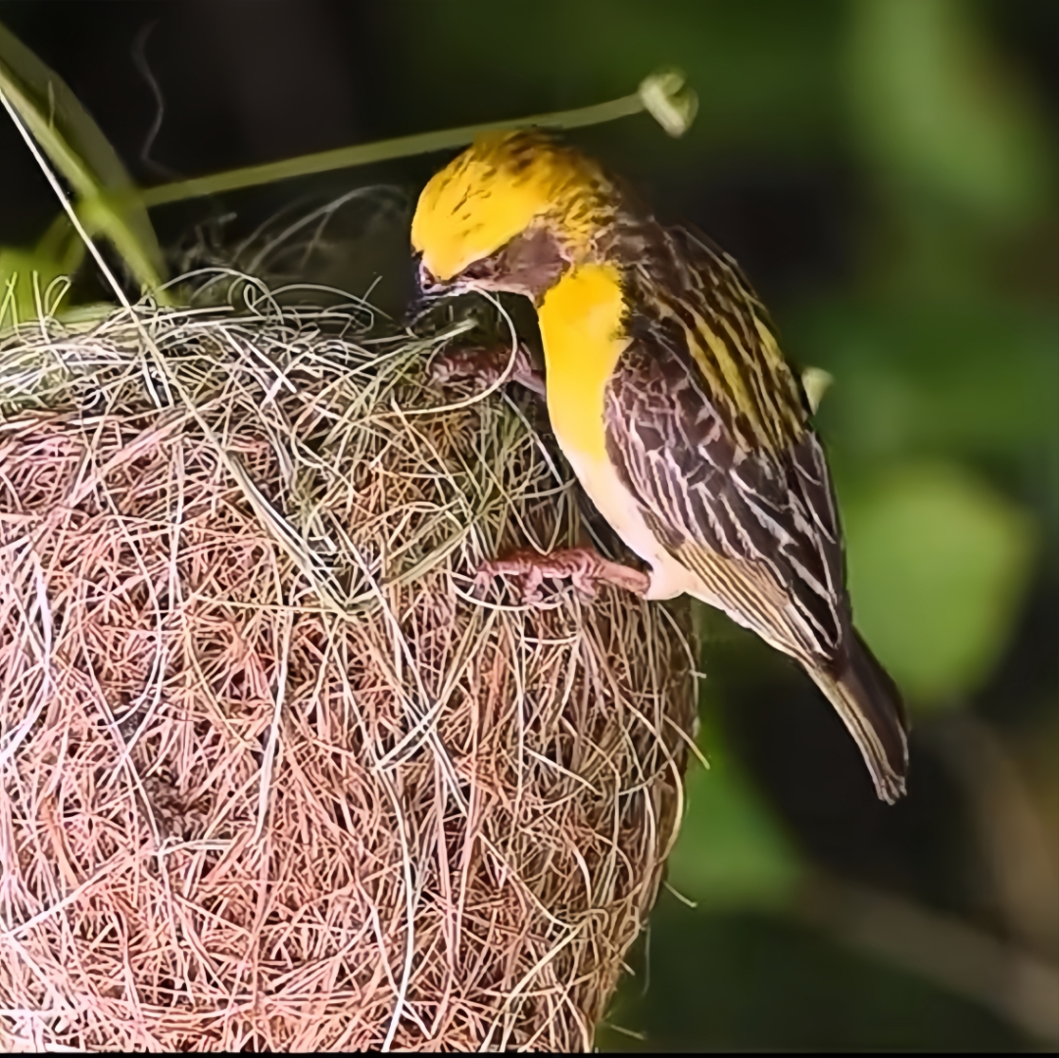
Prompt: how wide would u say the curved green stem at (x=378, y=152) is
(Unit: m)
Response: 0.003 metres

Prompt: How big is the curved green stem at (x=378, y=152) along its longest side? (Unit: m)
Response: 0.095 metres

Prompt: camera to the curved green stem at (x=378, y=152) distance pls
(Unit: m)
Response: 0.362 metres

